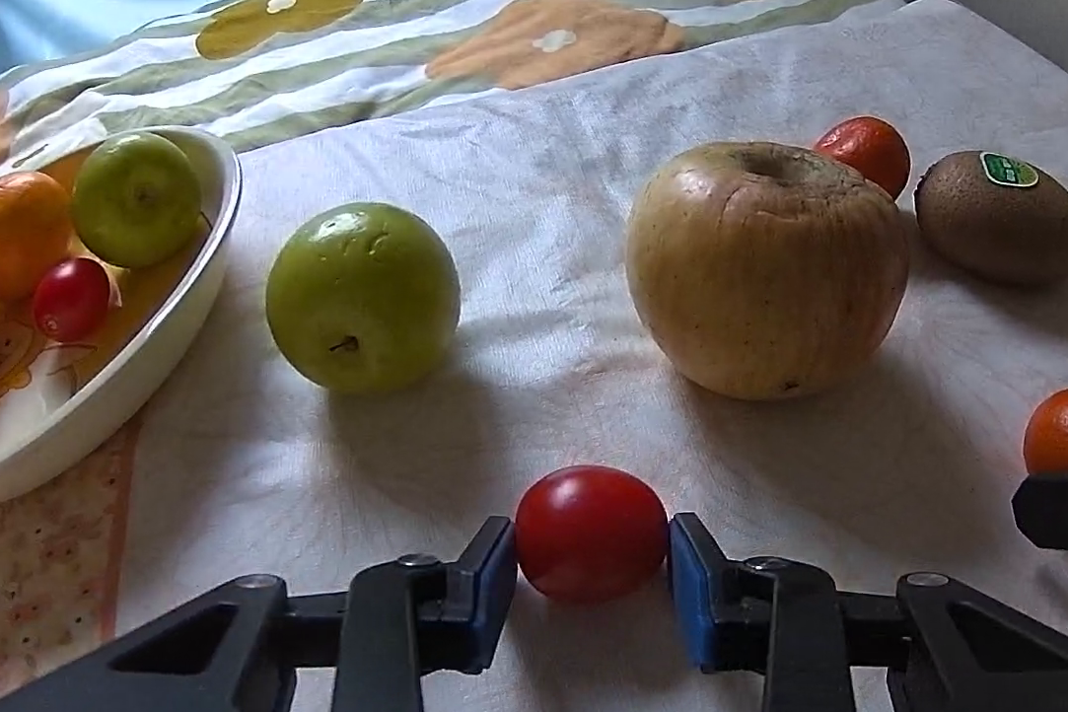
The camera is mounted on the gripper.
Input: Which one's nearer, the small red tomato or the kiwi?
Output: The small red tomato
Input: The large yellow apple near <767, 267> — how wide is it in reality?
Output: 7.0 cm
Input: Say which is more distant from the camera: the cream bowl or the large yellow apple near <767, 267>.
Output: The cream bowl
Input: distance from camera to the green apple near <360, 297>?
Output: 17.9 cm
